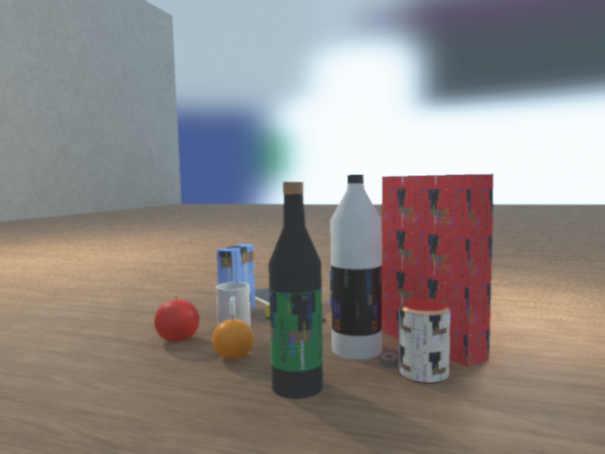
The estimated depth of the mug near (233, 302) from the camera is eighty-four centimetres.
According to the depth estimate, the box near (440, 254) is seventy-five centimetres from the camera.
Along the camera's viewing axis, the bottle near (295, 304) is sixty-one centimetres out.
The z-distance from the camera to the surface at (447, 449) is fifty centimetres.
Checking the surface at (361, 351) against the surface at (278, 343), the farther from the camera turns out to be the surface at (361, 351).
